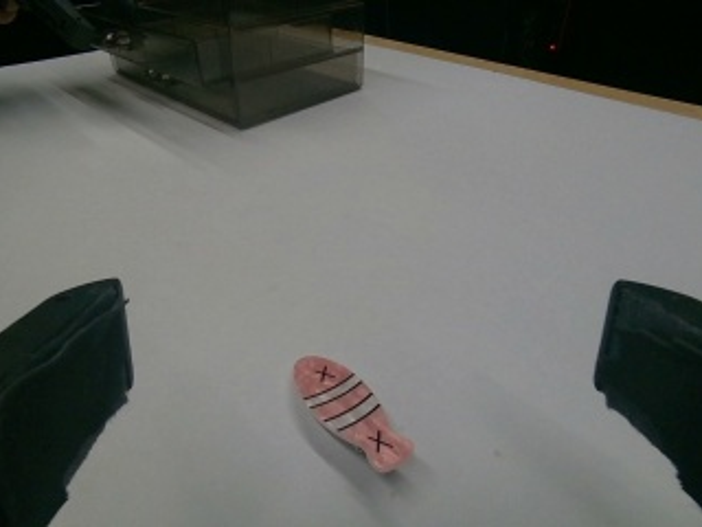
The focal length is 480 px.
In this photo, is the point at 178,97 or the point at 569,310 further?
the point at 178,97

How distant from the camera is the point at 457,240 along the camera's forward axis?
0.810 ft

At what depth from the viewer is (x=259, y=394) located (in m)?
0.167

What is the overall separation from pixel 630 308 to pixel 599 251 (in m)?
0.177

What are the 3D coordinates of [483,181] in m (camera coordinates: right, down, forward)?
(0.081, -0.051, 0.300)

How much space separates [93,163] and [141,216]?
0.288 feet

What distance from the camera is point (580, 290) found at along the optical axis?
0.715ft

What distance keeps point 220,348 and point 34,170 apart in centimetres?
22.4

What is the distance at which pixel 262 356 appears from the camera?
0.594 feet

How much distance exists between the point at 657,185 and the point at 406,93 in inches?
8.45

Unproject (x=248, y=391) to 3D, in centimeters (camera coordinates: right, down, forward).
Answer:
(-3.7, 4.6, 16.8)

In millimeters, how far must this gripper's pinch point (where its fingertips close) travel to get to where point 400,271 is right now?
115

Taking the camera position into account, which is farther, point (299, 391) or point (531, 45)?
point (531, 45)

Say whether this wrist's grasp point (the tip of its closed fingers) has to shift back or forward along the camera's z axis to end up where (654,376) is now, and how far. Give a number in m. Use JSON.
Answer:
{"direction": "back", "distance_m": 0.034}

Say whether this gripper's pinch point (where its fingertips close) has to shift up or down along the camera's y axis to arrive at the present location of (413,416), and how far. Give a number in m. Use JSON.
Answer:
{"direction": "down", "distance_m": 0.043}

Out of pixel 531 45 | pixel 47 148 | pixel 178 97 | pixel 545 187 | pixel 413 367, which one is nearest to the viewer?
pixel 413 367

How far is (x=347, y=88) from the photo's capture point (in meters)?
0.418

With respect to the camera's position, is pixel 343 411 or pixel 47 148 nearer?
pixel 343 411

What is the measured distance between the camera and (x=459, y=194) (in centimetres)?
28.6

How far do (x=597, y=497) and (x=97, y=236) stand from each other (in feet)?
0.801

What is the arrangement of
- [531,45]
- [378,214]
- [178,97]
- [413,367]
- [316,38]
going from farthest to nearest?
1. [531,45]
2. [178,97]
3. [316,38]
4. [378,214]
5. [413,367]

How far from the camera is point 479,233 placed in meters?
0.252

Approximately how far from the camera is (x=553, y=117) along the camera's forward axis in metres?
0.383

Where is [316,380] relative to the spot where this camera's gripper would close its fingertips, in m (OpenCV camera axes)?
(-0.013, 0.032, 0.051)

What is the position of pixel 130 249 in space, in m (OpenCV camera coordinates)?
(-0.112, -0.007, 0.235)

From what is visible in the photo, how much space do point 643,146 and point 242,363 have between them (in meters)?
0.317

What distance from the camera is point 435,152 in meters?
0.332
